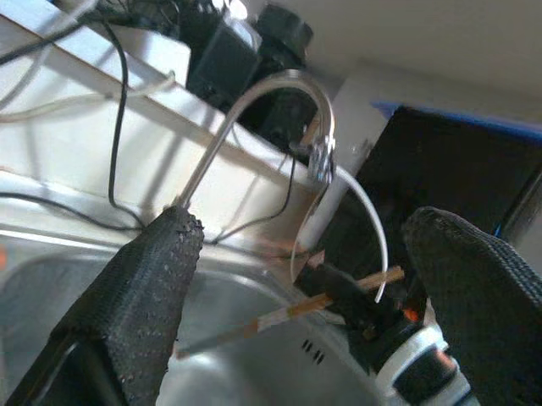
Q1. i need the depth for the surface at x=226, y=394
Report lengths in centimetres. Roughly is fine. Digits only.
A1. 58

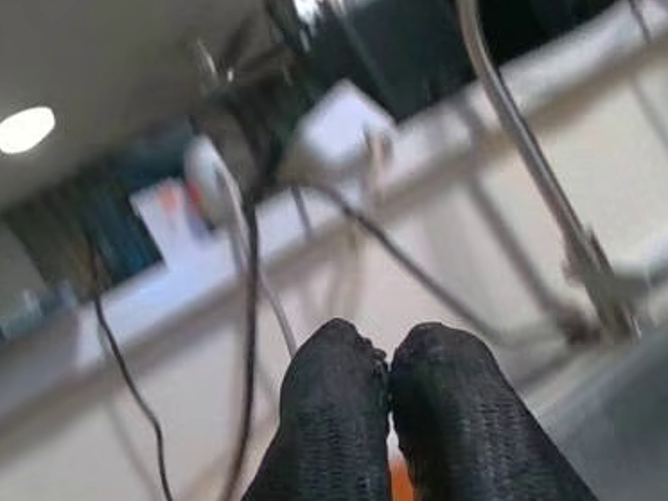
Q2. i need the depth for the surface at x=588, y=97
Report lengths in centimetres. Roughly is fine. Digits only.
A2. 68

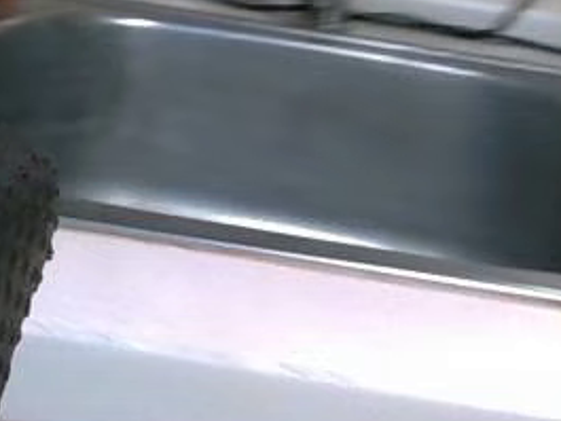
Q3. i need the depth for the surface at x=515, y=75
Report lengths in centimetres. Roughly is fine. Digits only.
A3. 66

